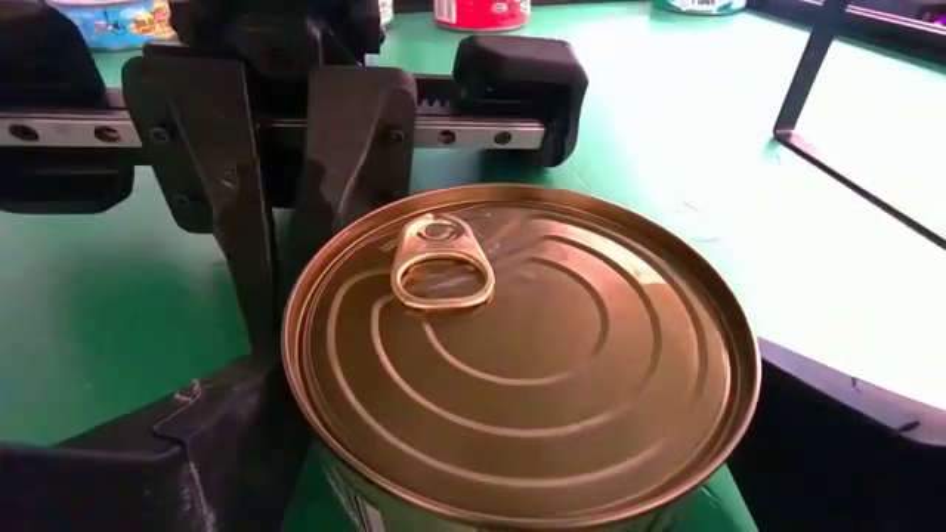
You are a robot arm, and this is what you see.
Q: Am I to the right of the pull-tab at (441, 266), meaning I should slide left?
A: Yes
